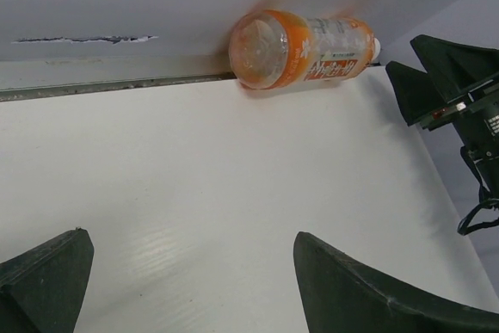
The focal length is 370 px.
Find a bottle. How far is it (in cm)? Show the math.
Location: (290, 49)
Edges: (300, 17), (308, 79)
Apparent size = √((308 − 300)² + (79 − 17)²) = 63 px
Real size ≈ 5.4 cm
Depth = focal length × real size ÷ apparent size = 370 × 5.4 ÷ 63 = 31.7 cm
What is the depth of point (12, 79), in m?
0.228
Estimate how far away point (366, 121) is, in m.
0.460
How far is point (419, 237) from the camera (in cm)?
44.3
